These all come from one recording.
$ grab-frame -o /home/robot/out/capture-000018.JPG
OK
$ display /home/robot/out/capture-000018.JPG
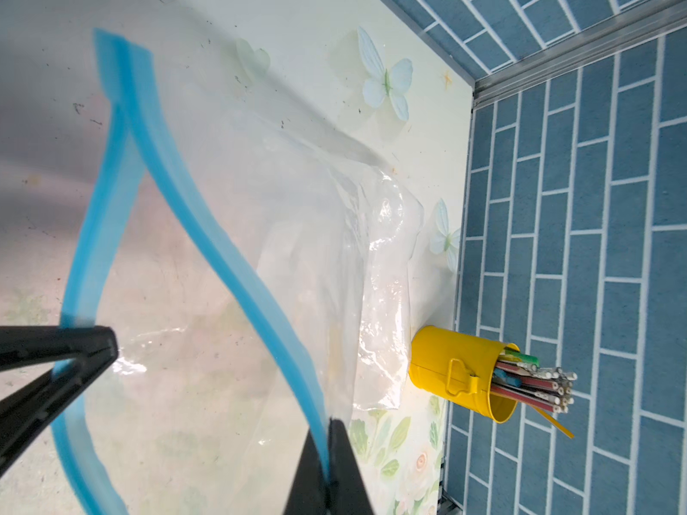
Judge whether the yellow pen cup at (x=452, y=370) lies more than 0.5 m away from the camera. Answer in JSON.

{"estimate": false}

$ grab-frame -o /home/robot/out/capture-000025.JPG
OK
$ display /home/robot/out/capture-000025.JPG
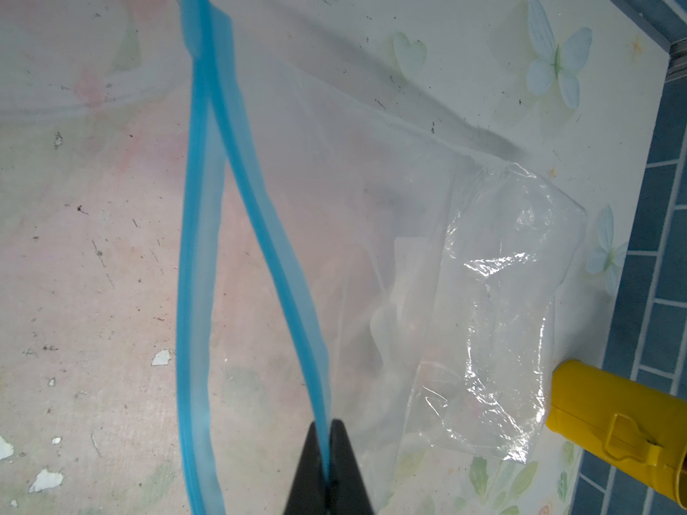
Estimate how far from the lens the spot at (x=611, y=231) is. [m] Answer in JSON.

{"estimate_m": 0.405}

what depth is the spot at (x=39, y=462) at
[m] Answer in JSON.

{"estimate_m": 0.162}

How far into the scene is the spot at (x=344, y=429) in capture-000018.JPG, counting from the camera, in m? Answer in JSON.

{"estimate_m": 0.088}

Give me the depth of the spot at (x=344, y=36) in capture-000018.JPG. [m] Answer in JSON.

{"estimate_m": 0.349}

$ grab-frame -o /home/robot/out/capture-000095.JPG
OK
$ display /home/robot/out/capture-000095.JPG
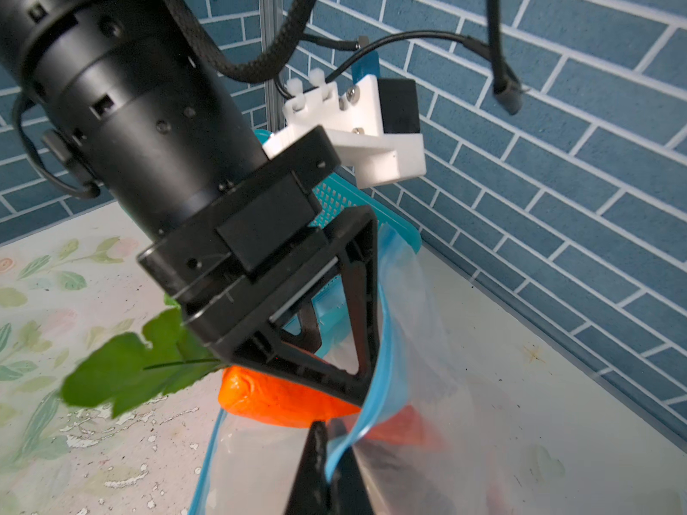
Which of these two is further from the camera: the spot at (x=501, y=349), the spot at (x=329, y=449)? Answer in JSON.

{"estimate": "spot at (x=501, y=349)"}

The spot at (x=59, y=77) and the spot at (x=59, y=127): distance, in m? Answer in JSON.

{"estimate_m": 0.017}

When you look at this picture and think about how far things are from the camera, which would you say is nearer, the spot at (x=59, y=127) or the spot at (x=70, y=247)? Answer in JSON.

{"estimate": "spot at (x=59, y=127)"}

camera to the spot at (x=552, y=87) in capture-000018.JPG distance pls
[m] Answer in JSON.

{"estimate_m": 0.532}

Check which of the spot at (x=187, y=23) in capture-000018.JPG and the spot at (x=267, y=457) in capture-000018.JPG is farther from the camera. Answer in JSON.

{"estimate": "spot at (x=267, y=457) in capture-000018.JPG"}

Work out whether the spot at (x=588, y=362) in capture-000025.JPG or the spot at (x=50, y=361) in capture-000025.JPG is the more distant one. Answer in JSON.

{"estimate": "spot at (x=588, y=362) in capture-000025.JPG"}

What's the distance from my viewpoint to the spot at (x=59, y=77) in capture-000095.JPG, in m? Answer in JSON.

{"estimate_m": 0.074}

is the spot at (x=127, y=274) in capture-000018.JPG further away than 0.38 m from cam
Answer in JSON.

{"estimate": false}

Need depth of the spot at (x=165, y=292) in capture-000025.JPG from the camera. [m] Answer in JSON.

{"estimate_m": 0.186}

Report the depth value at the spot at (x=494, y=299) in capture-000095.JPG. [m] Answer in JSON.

{"estimate_m": 0.502}

